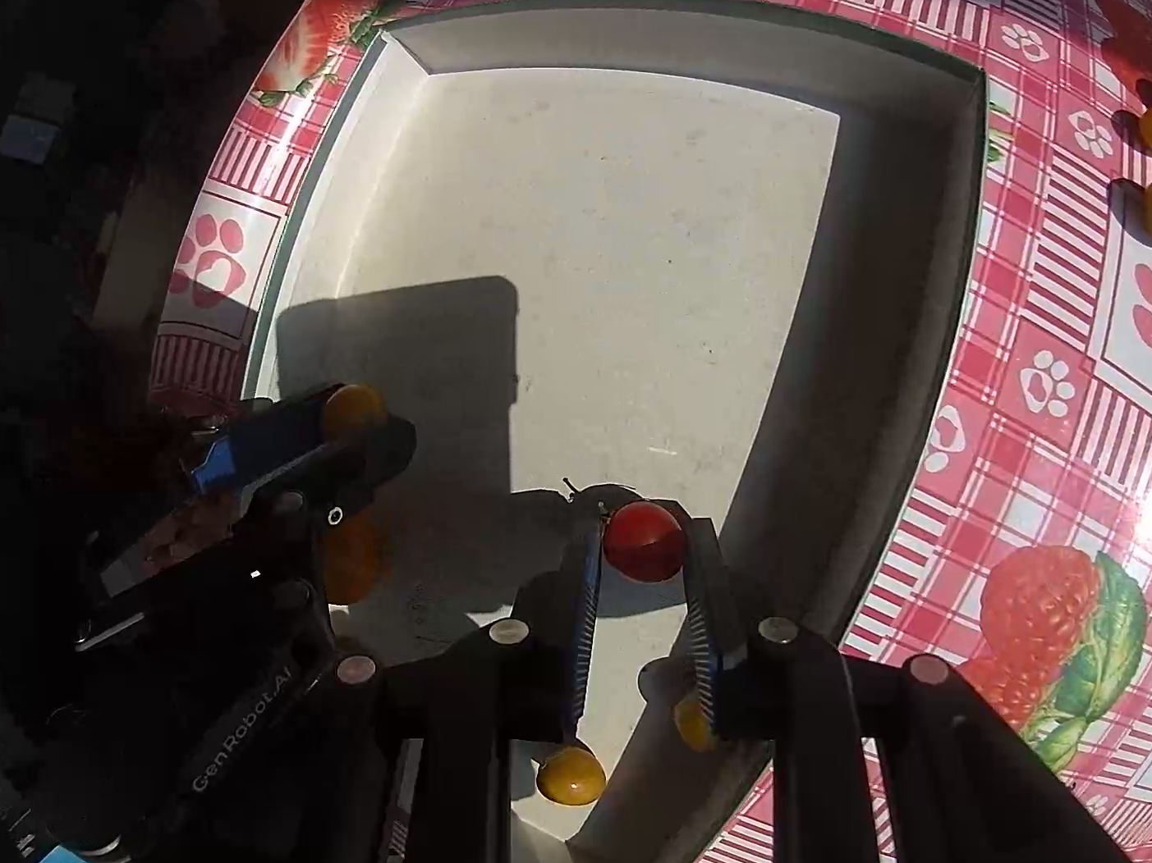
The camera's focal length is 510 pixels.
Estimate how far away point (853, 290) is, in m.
0.12
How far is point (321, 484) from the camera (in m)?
0.11
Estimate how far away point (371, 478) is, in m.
0.12
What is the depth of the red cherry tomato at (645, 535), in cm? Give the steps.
Real size ≈ 2.0 cm
Edges: (639, 582), (650, 501)
Size in the image = √((650 - 639)² + (582 - 501)²) = 82 px
Distance = focal length × real size / size in the image = 510 × 2.0 / 82 = 12.4 cm
